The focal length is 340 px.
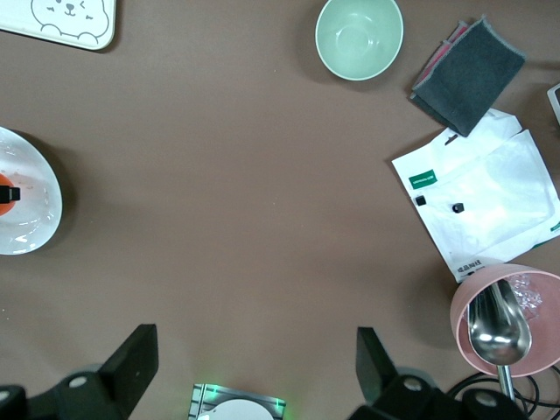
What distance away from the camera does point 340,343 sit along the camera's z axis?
2.171 ft

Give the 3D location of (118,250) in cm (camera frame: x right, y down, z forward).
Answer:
(-30.0, 7.2, 61.8)

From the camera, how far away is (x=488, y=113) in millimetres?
531

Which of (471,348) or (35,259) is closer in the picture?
(471,348)

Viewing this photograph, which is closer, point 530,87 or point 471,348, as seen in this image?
point 530,87

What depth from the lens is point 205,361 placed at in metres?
0.68

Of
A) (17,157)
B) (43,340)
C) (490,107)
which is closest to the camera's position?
(490,107)

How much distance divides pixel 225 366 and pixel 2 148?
55.9 cm

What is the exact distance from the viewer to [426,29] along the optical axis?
50.5 centimetres

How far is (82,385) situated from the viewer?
0.10 m

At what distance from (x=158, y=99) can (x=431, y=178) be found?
0.47 m

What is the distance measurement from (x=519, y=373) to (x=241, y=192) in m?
0.57

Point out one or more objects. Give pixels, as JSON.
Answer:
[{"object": "pink bowl", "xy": [548, 331]}]

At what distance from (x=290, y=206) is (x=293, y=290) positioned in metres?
0.16

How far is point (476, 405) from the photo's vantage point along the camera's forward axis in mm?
94

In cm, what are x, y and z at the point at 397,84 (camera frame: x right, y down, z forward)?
(18.1, -19.9, 52.7)

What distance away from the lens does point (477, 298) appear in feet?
1.87

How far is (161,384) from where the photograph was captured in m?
0.70
